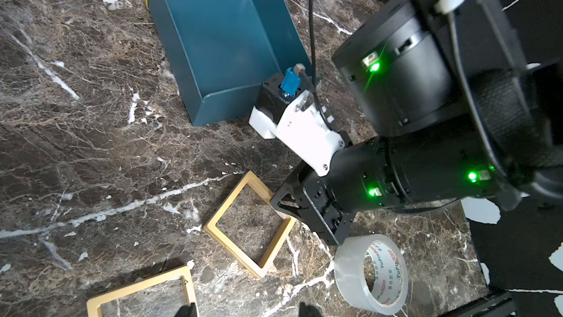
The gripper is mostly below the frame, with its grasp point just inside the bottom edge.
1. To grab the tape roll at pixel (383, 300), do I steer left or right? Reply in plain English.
right
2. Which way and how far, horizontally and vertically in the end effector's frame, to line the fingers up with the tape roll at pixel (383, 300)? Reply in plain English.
Go 184 mm to the right and 189 mm down.
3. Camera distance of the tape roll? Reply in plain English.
Looks like 318 mm.
